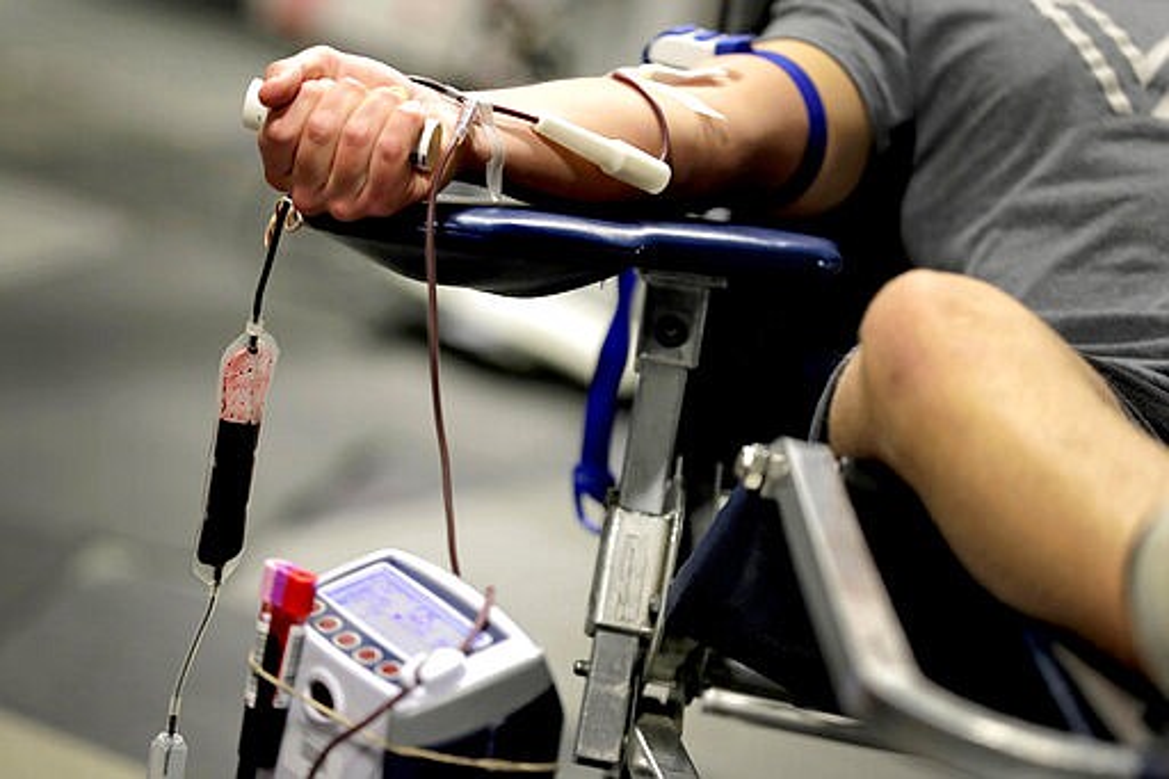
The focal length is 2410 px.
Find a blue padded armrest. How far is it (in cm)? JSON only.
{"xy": [576, 245], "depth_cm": 144.9}
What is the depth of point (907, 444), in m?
1.35
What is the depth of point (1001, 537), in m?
1.28
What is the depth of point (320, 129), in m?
1.48
